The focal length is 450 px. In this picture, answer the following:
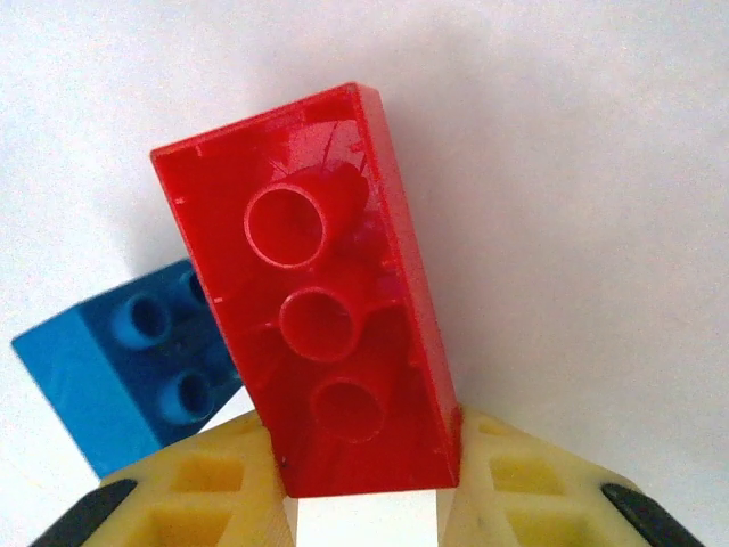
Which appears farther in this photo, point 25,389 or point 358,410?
point 25,389

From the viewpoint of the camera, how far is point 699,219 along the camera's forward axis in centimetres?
7.3

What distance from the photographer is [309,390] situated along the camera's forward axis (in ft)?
0.256

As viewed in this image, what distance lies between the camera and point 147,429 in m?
0.076

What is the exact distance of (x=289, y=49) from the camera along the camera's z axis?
82 millimetres

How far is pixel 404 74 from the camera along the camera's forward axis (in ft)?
0.256

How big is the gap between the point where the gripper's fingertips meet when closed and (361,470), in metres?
0.019

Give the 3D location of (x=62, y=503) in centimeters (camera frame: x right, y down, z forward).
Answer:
(-9.6, 7.3, 14.1)

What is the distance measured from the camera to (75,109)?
97 millimetres

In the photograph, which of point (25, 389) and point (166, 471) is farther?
point (25, 389)

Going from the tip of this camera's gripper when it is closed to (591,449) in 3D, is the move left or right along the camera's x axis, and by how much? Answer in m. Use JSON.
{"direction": "right", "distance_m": 0.045}

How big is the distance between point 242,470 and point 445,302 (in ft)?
0.155

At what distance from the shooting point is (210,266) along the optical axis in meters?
0.070

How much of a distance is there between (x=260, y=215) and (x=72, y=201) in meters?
0.066

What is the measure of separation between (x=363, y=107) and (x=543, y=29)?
0.035 m

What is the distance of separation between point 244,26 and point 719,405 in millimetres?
112

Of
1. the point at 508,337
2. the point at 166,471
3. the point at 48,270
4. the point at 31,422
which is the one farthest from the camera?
the point at 31,422

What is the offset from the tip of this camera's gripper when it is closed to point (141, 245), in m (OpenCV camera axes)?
(-0.052, -0.040, 0.009)

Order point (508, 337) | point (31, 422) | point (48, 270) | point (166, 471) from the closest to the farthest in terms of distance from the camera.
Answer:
point (166, 471), point (508, 337), point (48, 270), point (31, 422)

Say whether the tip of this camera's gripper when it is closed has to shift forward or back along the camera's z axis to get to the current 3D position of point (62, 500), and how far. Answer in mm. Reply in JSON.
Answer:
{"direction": "forward", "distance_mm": 47}

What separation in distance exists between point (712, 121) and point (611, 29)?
21 millimetres

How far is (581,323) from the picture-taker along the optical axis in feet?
0.272

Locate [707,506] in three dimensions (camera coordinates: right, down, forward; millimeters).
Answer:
(68, 46, 87)

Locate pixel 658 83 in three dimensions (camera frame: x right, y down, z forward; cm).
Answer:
(4.6, -3.0, 6.9)

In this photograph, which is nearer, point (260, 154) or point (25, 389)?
point (260, 154)

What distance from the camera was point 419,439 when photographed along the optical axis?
75mm

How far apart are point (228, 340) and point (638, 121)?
7.5 centimetres
